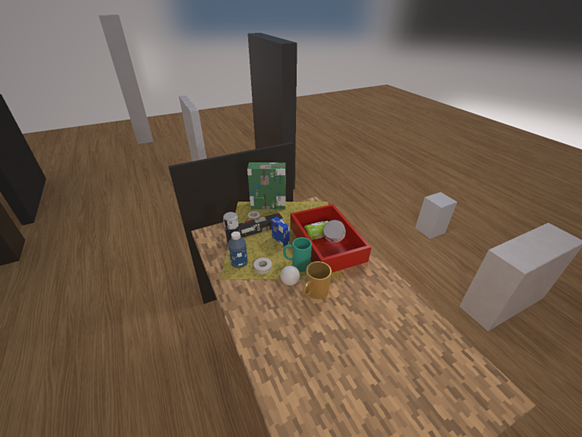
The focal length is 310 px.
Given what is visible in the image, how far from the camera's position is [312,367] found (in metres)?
0.837

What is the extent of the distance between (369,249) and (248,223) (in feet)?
1.628

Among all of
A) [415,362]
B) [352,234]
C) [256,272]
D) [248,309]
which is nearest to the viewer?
[415,362]

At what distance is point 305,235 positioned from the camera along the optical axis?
1.166 metres

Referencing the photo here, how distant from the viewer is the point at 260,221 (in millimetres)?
1296

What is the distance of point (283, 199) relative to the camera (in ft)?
4.597

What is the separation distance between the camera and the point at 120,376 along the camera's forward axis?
5.281ft

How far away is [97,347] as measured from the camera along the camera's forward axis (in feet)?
5.708

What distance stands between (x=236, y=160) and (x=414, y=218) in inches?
72.85

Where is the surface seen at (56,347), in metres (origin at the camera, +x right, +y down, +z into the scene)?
(-1.322, 0.727, 1.735)

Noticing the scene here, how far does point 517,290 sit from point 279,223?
1377 mm

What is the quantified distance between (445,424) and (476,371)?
18.2 centimetres

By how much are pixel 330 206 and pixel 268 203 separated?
0.286 m

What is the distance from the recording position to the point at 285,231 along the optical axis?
3.898ft

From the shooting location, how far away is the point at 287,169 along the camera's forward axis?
5.595 feet

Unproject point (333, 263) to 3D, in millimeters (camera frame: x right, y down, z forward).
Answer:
(150, 158, 1088)

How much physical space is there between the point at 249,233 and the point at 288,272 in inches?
12.38

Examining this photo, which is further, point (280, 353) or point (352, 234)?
point (352, 234)

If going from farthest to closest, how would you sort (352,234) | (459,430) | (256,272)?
(352,234)
(256,272)
(459,430)

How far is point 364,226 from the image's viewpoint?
2645mm

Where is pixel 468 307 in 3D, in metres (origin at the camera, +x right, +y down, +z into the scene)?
(1.102, 0.554, 1.915)

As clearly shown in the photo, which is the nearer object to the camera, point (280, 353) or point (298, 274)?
point (280, 353)

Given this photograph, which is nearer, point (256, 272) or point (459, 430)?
point (459, 430)
